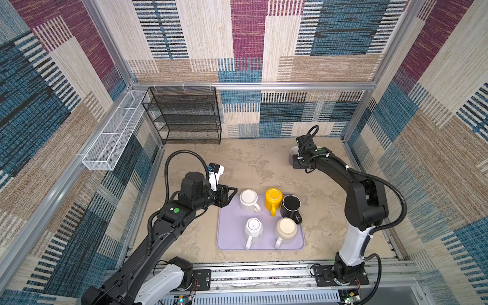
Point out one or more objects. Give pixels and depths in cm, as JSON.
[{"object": "cream upside-down mug", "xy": [286, 228], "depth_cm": 78.8}, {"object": "black ceramic mug", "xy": [291, 203], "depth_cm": 84.8}, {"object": "black mesh wire shelf", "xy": [181, 115], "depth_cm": 112.6}, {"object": "white upside-down mug", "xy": [248, 198], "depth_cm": 88.6}]
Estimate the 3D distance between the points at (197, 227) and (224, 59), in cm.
77.8
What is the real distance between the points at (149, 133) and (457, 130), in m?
1.35
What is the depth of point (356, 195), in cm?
50.8
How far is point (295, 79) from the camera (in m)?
0.97
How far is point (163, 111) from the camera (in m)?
1.09
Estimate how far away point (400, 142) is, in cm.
82.8
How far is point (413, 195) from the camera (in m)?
0.77
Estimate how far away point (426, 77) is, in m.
0.70
